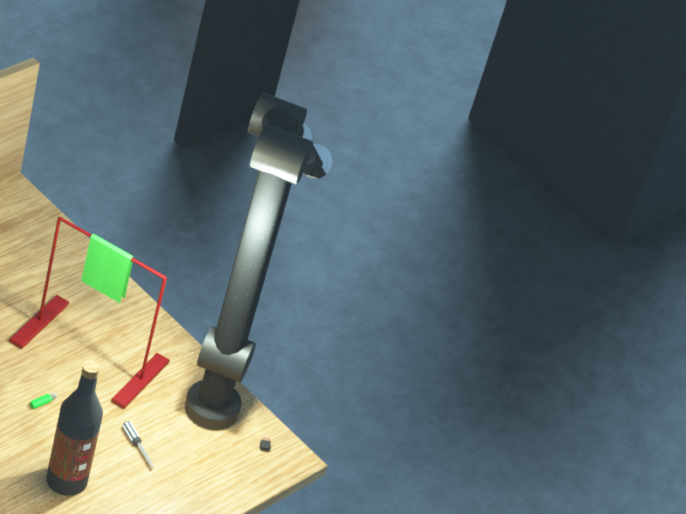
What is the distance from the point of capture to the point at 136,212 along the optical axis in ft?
20.239

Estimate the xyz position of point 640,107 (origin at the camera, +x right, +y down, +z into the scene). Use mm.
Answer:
(727, -365, 6232)

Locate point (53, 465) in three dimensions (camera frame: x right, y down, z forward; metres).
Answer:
(-0.519, 0.374, 4.582)

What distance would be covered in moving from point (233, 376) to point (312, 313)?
1.340m

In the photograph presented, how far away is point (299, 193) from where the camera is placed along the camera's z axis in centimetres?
634.9

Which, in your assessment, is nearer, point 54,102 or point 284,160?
point 284,160

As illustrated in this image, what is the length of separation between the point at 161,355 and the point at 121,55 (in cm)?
184.0

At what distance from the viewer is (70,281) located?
501.2 centimetres

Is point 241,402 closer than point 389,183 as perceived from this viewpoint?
Yes

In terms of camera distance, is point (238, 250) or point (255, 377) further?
point (255, 377)

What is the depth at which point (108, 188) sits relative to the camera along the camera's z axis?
20.377 feet

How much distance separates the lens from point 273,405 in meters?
5.803

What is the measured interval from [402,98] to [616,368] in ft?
3.350

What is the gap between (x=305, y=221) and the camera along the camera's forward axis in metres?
6.278

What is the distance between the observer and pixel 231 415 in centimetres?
479.9

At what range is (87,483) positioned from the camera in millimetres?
4631

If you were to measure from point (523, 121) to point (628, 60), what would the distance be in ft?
1.423

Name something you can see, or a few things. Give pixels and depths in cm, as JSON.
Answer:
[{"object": "bottle", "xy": [76, 435], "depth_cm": 450.6}]
